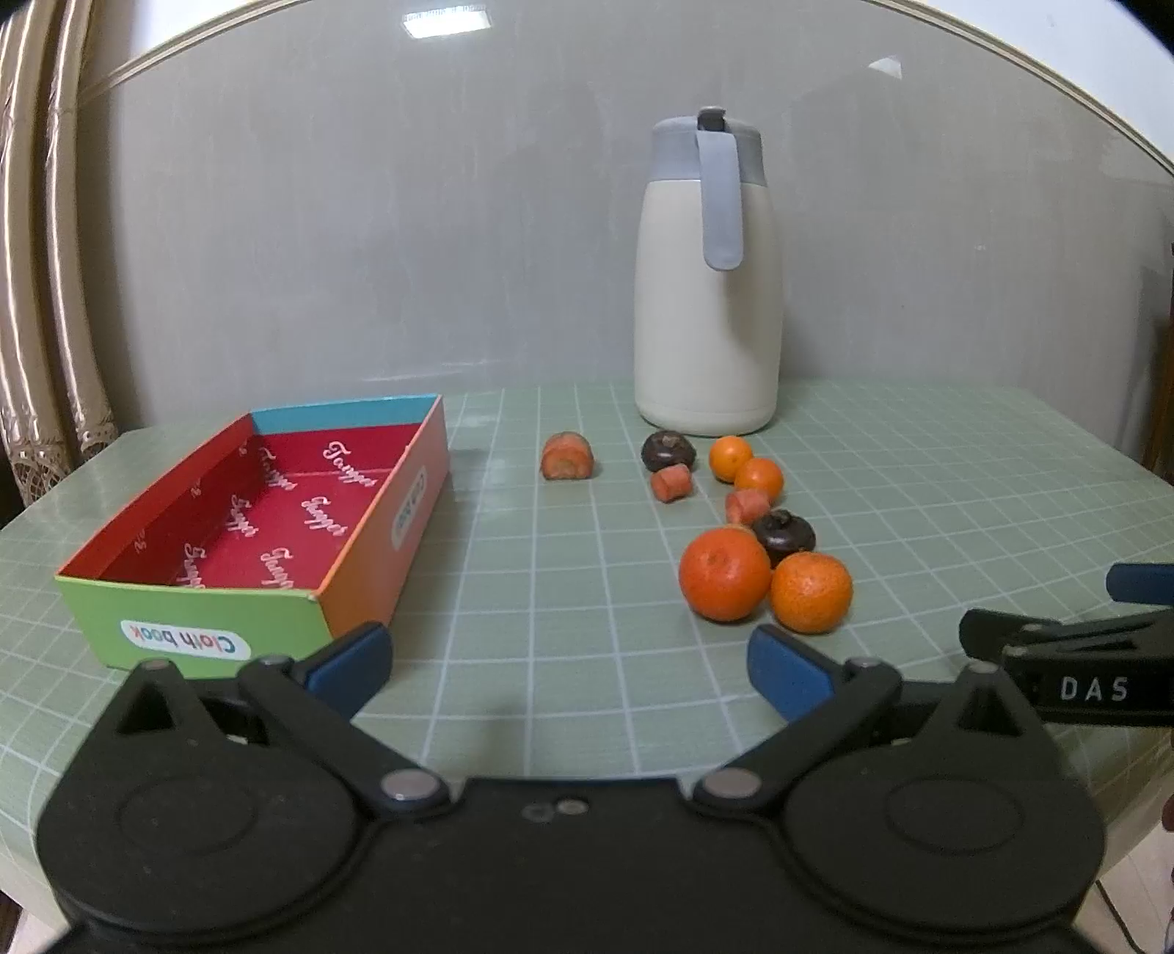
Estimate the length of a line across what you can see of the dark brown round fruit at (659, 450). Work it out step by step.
Actual size ≈ 3.8 cm
Edge pixels: (640, 452), (694, 448)
Size in the image = √((694 − 640)² + (452 − 448)²) = 54 px
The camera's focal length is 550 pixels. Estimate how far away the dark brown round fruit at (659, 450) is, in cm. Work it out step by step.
Distance = focal length × actual size ÷ size in the image = 550 × 3.8 ÷ 54 = 38.7 cm
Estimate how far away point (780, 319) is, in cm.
41.2
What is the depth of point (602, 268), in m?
0.56
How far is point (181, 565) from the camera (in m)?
0.28
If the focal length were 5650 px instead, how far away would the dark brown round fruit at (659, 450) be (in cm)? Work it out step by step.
Distance = focal length × actual size ÷ size in the image = 5650 × 3.8 ÷ 54 = 397.6 cm
